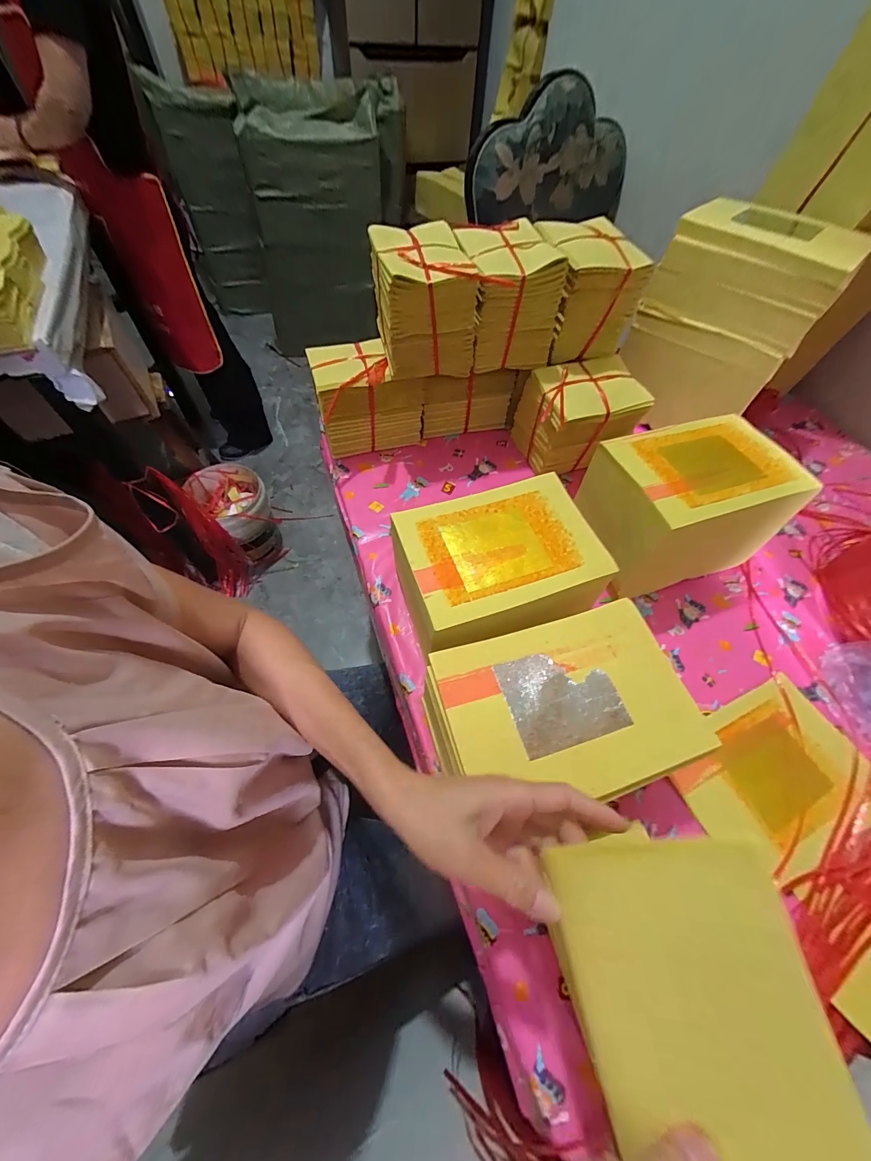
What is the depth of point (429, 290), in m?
0.500
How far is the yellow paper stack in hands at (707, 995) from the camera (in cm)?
21.1
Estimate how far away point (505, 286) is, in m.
0.543
